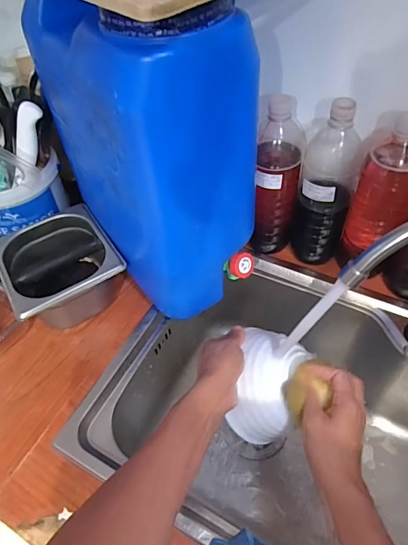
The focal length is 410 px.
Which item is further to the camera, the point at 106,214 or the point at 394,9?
the point at 106,214

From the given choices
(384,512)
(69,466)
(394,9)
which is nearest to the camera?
(394,9)

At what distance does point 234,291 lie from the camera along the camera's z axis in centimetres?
74.6

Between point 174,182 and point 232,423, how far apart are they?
309 millimetres

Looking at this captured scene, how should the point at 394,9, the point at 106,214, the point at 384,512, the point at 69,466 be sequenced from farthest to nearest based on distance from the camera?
the point at 384,512, the point at 106,214, the point at 69,466, the point at 394,9

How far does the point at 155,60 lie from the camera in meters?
0.350

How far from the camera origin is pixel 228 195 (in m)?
0.472

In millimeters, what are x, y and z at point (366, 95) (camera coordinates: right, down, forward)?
(208, -226, 519)

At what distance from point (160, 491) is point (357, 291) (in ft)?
1.470

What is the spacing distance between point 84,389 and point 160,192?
0.303 meters

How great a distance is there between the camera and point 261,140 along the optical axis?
1.844 feet

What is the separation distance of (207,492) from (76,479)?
9.46 inches

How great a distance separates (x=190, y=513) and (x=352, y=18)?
1.992 ft

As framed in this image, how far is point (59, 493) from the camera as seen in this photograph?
48.7 cm

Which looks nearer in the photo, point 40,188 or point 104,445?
point 104,445

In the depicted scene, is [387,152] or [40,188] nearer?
[387,152]

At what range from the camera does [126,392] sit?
1.896 ft

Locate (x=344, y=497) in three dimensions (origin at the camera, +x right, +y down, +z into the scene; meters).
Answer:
(0.137, 0.220, 0.403)

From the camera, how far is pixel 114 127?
0.393 meters

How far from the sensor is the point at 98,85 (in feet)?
1.260

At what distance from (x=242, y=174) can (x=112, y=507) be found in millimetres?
356

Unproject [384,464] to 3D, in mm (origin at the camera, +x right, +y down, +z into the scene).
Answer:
(292, 311, 668)

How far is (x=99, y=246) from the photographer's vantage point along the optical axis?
24.52 inches
